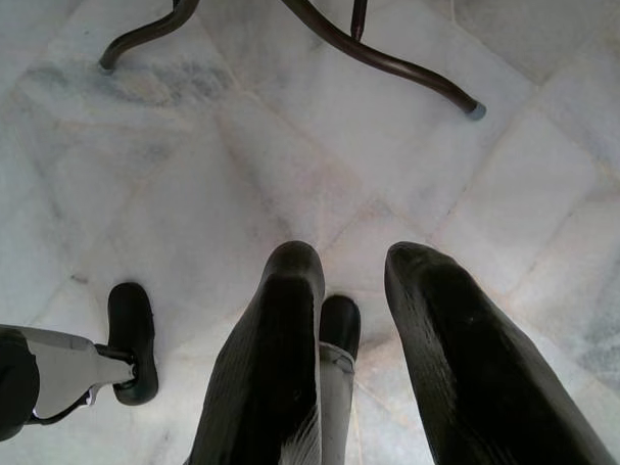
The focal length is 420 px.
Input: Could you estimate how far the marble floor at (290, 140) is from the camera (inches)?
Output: 26.9 in or so.
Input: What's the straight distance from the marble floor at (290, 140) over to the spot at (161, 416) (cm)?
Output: They're about 49.7 cm apart.
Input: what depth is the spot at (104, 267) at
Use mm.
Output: Estimated at 701 mm.
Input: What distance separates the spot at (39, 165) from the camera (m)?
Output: Its depth is about 0.734 m.
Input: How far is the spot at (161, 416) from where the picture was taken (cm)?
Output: 67.2 cm from the camera.
